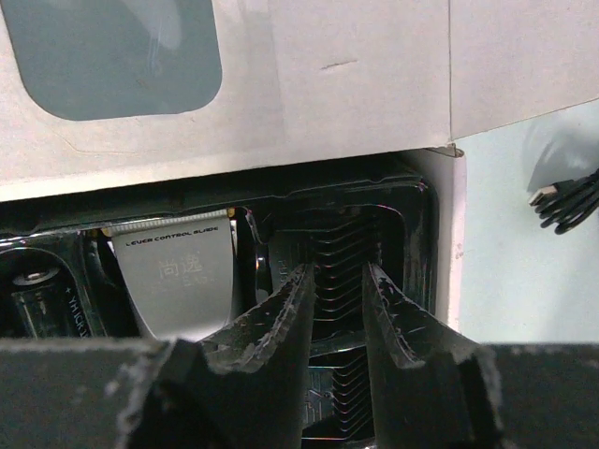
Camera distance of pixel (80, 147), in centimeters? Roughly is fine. 11 centimeters
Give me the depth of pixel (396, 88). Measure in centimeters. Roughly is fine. 12 centimeters
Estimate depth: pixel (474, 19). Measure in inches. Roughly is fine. 4 inches
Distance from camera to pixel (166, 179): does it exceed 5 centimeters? yep
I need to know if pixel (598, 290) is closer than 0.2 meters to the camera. nope
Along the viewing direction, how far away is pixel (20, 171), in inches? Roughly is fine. 4 inches
